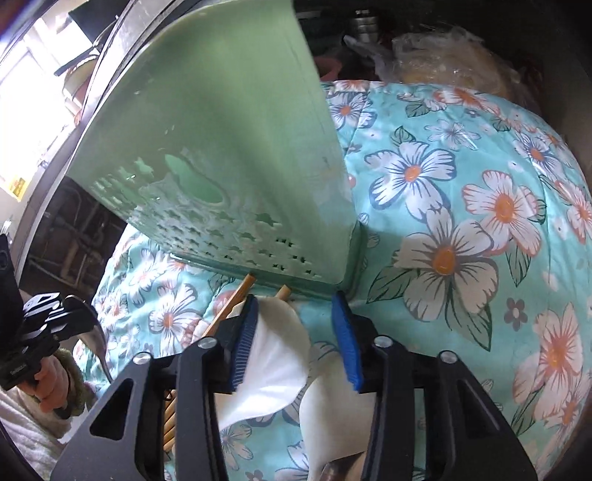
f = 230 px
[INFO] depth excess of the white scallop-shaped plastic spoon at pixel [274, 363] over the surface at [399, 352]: 1.8 inches
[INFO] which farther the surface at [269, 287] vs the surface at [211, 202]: The surface at [269, 287]
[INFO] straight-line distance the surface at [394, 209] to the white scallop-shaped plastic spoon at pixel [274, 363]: 4.7 inches
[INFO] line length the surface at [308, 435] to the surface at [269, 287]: 3.8 inches
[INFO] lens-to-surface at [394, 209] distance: 5.4 inches
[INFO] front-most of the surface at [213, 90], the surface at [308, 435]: The surface at [213, 90]
